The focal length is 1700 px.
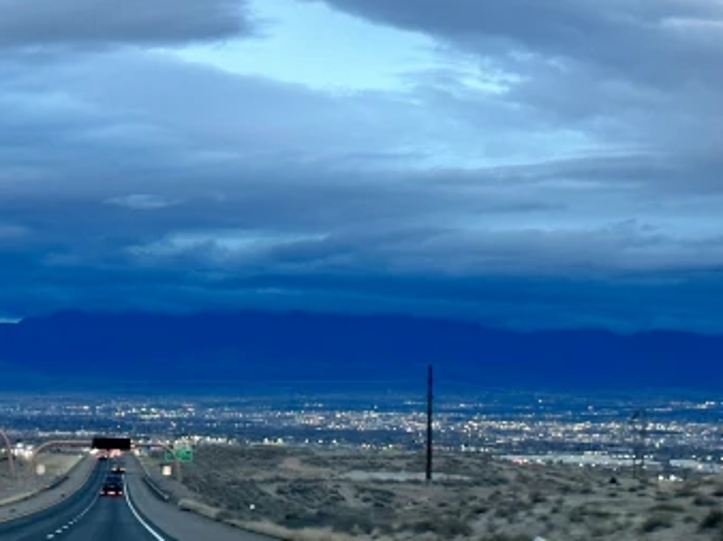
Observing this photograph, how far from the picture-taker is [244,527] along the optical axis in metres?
59.6

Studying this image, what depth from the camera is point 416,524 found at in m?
50.5

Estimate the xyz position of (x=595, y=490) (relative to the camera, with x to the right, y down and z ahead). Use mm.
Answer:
(7824, 7364, 56908)

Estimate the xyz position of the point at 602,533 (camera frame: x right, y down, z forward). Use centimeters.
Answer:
(516, 564, 3652)

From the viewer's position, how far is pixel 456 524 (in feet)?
147

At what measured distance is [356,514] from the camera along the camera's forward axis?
69937 millimetres

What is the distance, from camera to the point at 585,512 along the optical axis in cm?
4320

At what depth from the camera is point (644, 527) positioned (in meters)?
36.0

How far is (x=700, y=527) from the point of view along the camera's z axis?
112ft

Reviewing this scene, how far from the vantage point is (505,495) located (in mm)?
62312

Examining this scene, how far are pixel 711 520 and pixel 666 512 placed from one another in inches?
163

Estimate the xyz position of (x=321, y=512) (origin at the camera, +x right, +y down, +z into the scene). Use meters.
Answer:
(-1.76, 10.76, 75.89)

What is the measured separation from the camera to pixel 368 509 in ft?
251
